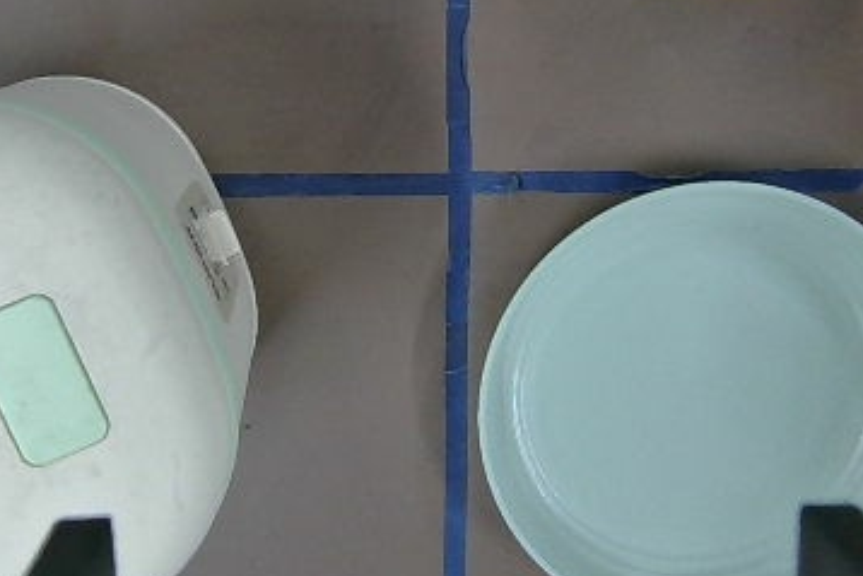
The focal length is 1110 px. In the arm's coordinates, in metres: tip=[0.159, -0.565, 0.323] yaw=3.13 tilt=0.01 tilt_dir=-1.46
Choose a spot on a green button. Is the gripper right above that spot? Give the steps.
Green button: pixel (20, 345)
Spot straight below the gripper: (398, 202)
Offset right in the image ≈ -0.107 m
Offset up in the image ≈ -0.009 m
Image right, in the arm's axes = (cos(yaw), sin(yaw)) = (cos(3.13), sin(3.13)) = (-1.000, 0.012)
Image up, in the arm's axes = (-sin(yaw), cos(yaw)) = (-0.012, -1.000)
Move = offset right · image right + offset up · image up = -0.107 · (-1.000, 0.012) + (-0.009) · (-0.012, -1.000) = (0.107, 0.008) m
New position = tip + move = (0.159, -0.565) + (0.107, 0.008) = (0.266, -0.557) m
Length of the move = √(0.107² + 0.008²) = 0.107 m
Lined up (within 0.02 m)? 0.107 ≥ 0.02, so no
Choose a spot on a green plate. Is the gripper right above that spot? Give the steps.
Green plate: pixel (717, 360)
Spot straight below the gripper: (398, 202)
Offset right in the image ≈ 0.142 m
Offset up in the image ≈ -0.072 m
Image right, in the arm's axes = (cos(yaw), sin(yaw)) = (cos(3.13), sin(3.13)) = (-1.000, 0.012)
Image up, in the arm's axes = (-sin(yaw), cos(yaw)) = (-0.012, -1.000)
Move = offset right · image right + offset up · image up = 0.142 · (-1.000, 0.012) + (-0.072) · (-0.012, -1.000) = (-0.141, 0.074) m
New position = tip + move = (0.159, -0.565) + (-0.141, 0.074) = (0.018, -0.491) m
Length of the move = √((-0.141)² + 0.074²) = 0.159 m
Lined up (within 0.02 m)? 0.159 ≥ 0.02, so no
